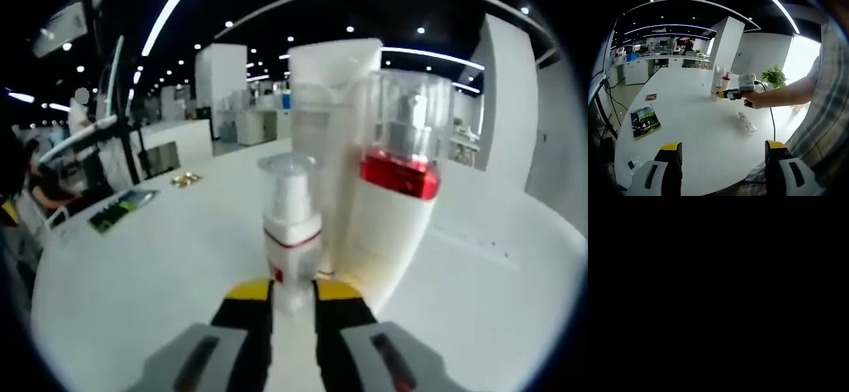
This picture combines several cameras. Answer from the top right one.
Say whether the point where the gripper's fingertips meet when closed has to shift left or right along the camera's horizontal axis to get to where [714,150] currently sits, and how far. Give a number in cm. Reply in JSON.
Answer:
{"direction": "left", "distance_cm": 2.2}

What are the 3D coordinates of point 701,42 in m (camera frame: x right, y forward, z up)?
(-1.502, 4.891, 4.350)

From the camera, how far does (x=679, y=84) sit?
0.523 meters

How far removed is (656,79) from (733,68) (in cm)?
355.1

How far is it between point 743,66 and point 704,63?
1.670 meters

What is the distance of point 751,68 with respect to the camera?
286.8 centimetres

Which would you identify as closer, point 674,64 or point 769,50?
point 674,64

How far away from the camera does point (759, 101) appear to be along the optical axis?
0.313m

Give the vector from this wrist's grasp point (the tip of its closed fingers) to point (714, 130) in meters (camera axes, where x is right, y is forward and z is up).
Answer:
(-0.024, 0.165, -0.043)

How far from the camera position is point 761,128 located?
360 millimetres

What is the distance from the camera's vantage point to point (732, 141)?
26.8cm

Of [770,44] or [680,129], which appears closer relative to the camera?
[680,129]

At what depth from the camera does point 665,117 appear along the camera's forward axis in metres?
0.266

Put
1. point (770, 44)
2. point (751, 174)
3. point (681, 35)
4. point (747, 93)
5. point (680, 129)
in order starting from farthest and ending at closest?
point (681, 35) → point (770, 44) → point (747, 93) → point (680, 129) → point (751, 174)

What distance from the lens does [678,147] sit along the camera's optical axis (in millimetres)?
85

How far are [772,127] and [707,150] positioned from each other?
13.83 inches

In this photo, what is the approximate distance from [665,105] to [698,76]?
20.05 inches

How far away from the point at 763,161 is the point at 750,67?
10.564 feet

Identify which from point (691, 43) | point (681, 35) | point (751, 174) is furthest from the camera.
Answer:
point (681, 35)

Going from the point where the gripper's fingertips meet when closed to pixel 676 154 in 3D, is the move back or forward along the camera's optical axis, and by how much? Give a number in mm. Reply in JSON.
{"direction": "back", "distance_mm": 54}

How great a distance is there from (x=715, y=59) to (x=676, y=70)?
2044 mm

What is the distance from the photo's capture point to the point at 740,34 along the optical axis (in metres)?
2.209

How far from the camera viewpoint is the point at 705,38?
15.740 feet

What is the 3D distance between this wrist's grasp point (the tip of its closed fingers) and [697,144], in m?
0.140

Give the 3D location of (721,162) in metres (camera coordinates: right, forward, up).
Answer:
(-0.003, 0.194, -0.159)

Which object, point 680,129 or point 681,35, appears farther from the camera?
point 681,35

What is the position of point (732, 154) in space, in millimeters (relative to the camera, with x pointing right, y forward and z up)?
(32, 223, -152)
